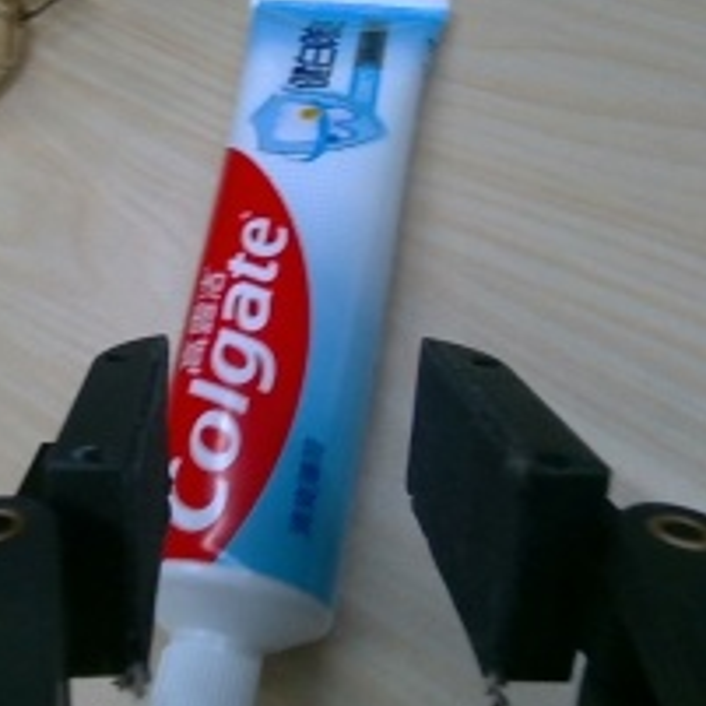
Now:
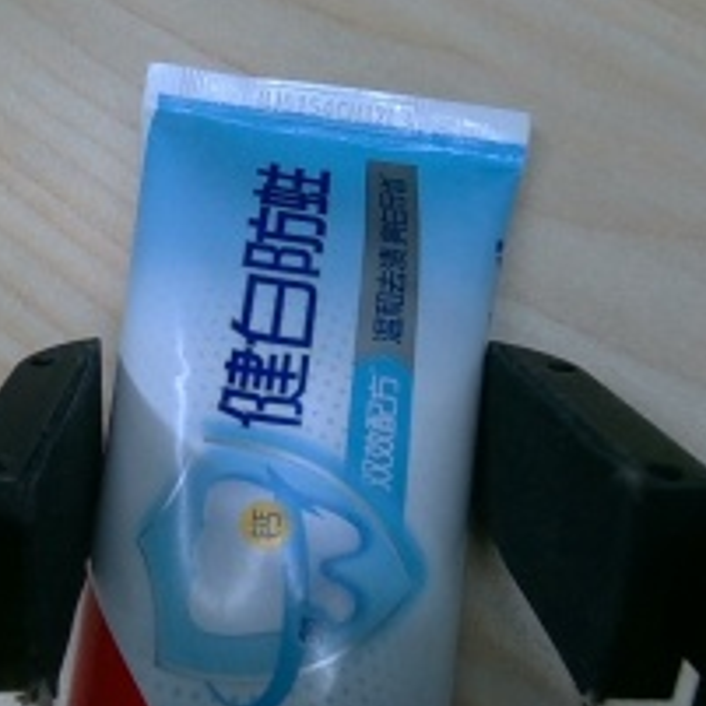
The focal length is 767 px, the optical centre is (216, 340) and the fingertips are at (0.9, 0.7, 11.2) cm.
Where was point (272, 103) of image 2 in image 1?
out of view
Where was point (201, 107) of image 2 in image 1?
[279, 1]
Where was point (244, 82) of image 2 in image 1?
out of view
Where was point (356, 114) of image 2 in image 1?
[358, 2]
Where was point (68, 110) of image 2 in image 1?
[210, 25]
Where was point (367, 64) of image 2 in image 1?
out of view
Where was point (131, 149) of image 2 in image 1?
[242, 36]
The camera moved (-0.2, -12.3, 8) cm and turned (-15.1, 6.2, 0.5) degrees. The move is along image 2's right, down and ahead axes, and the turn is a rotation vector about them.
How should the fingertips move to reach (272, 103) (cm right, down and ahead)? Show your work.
In image 1: out of view, so can't triangulate
Estimated depth ≈ 11.8 cm
Right of the camera = (x − centre x) × depth / focal length = (272 − 216) × 11.8 / 767 = 0.9 cm
Down from the camera = (y − centre y) × depth / focal length = (103 − 340) × 11.8 / 767 = -3.6 cm
From the fingertips = (right, down, depth) − fingertips = (0.9, -3.6, 11.8) − (0.9, 0.7, 11.2) = (0.0, -4.3, 0.6) cm
Between the fingers? no
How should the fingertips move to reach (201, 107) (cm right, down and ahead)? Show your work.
In image 1: (279, 1)
Lens distortion: small
Without the rotation = (279, 1) rotated by (15.1, -6.2, -0.5) degrees = (195, -279)
Parallax in y = -279 − 107 = -386 px
Pixels from centre = -279 − 340 = -619 px
Depth = (focal length × move down − pixels from centre × move ahead) / parallax = (767 × (-12.3) − (-619) × 8) / (-386) = (-9434.1 − (-4952)) / (-386) = -4482.1 / (-386) = 11.6 cm
Right of the camera = (x − centre x) × depth / focal length = (201 − 216) × 11.6 / 767 = -0.2 cm
Down from the camera = (y − centre y) × depth / focal length = (107 − 340) × 11.6 / 767 = -3.5 cm
From the fingertips = (right, down, depth) − fingertips = (-0.2, -3.5, 11.6) − (0.9, 0.7, 11.2) = (-1.1, -4.2, 0.4) cm
Between the fingers? no
